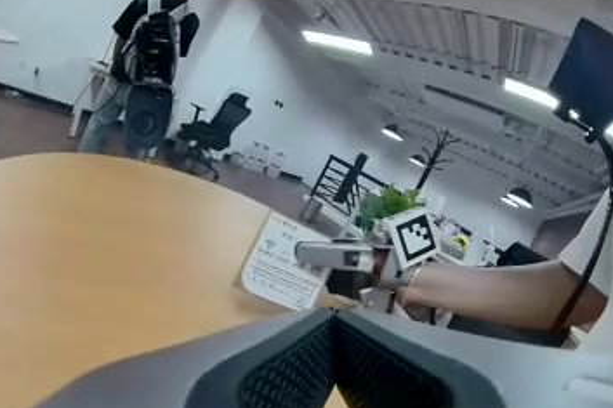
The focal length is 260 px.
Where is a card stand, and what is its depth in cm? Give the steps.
Pixel: (285, 266)
Edges: (271, 301), (307, 228)
Size in pixels = sqrt((307 - 271)**2 + (301 - 228)**2) = 81 px
Actual size ~ 11.7 cm
Depth = focal length * actual size / size in pixels = 260 * 11.7 / 81 = 37.6 cm
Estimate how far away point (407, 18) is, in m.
3.141
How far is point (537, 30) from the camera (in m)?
2.050
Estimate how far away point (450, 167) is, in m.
4.803
